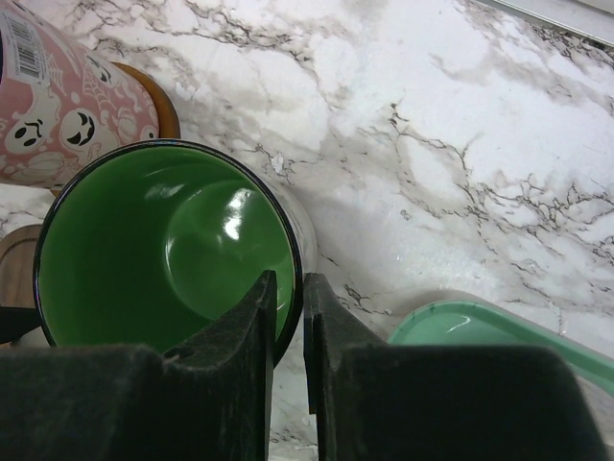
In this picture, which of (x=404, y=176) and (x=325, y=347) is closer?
(x=325, y=347)

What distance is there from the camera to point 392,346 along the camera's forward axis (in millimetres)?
35

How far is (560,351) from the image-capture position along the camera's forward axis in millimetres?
215

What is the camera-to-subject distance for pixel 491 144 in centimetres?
23.2

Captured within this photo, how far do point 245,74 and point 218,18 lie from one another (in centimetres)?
4.5

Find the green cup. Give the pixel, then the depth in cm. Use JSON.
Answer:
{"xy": [144, 250], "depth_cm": 19.3}

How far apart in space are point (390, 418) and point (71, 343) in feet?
0.51

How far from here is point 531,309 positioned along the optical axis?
0.751 ft

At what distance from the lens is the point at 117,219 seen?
0.17 metres

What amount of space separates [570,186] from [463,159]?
6.4cm

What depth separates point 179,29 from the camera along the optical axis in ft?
0.87

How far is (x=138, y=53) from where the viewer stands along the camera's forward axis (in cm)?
27.0

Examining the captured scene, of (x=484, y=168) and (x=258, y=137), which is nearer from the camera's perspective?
(x=484, y=168)

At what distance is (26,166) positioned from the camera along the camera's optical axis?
176 mm

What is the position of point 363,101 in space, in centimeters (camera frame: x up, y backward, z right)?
(8.5, -24.4, 3.5)

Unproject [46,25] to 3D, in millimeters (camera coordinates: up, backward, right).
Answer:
(97, -175, -123)

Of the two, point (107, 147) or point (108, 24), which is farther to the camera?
point (108, 24)

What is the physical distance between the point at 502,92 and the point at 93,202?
234 mm
